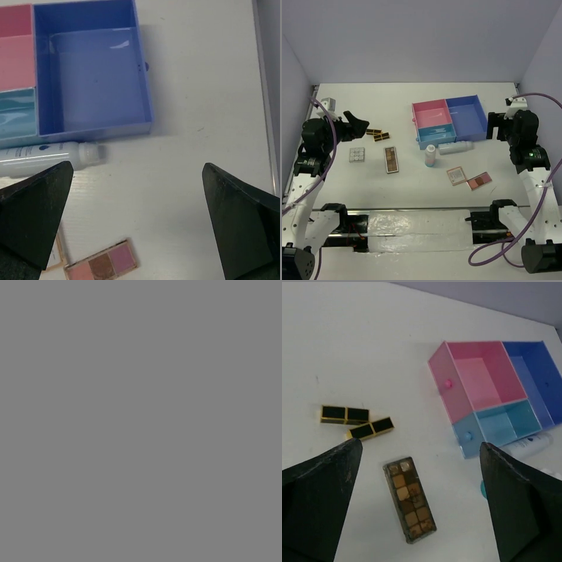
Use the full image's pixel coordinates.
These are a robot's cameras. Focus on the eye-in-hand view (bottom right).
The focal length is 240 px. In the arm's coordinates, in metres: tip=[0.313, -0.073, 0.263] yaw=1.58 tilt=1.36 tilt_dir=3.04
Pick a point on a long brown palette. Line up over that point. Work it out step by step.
Long brown palette: pixel (411, 507)
Where the gripper would land: (347, 495)
Offset right in the picture ≈ 0.100 m
Offset up in the picture ≈ -0.012 m
Picture right, in the arm's axes = (cos(yaw), sin(yaw)) = (cos(1.58), sin(1.58)) = (-0.009, 1.000)
Picture up, in the arm's axes = (-sin(yaw), cos(yaw)) = (-1.000, -0.009)
Move = offset right · picture right + offset up · picture up = 0.100 · (-0.009, 1.000) + (-0.012) · (-1.000, -0.009) = (0.011, 0.100) m
Target = tip + move = (0.313, -0.073) + (0.011, 0.100) = (0.324, 0.027) m
Distance to move = √(0.011² + 0.100²) = 0.101 m
Already lined up (within 0.02 m)? 0.101 ≥ 0.02, so no
